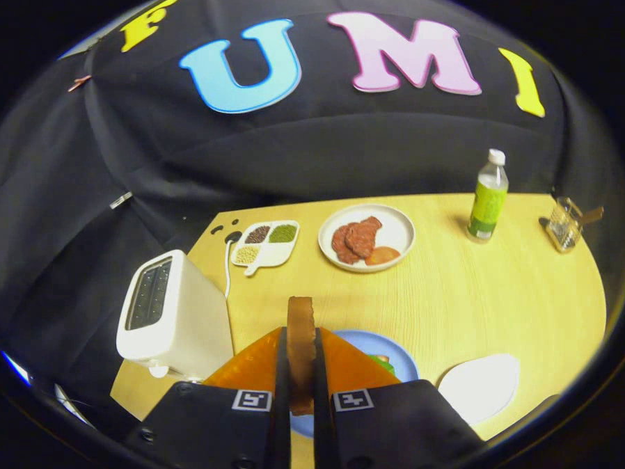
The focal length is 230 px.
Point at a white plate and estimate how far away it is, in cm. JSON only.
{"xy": [395, 236], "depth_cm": 46.2}
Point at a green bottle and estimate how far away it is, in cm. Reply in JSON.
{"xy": [491, 191], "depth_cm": 28.9}
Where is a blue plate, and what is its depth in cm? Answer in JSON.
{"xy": [370, 342], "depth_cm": 29.1}
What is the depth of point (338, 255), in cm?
45.3
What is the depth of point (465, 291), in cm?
31.2
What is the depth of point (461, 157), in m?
0.482
